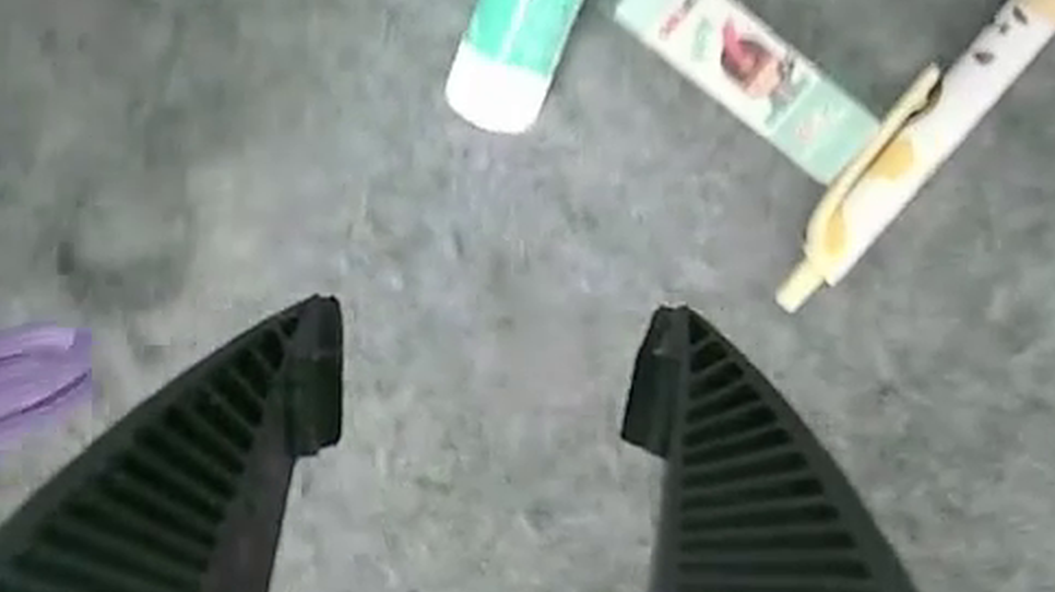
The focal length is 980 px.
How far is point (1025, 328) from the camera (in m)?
0.227
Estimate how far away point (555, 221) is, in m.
0.220
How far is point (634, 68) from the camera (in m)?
0.211
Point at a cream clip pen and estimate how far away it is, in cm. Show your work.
Position in the image: (933, 116)
Endpoints: (920, 79), (972, 125)
Size in pixels = sqrt((972 - 920)^2 + (125 - 79)^2) = 69 px
True size ≈ 1.4 cm
Distance = focal length * true size / size in pixels = 980 * 1.4 / 69 = 19.9 cm
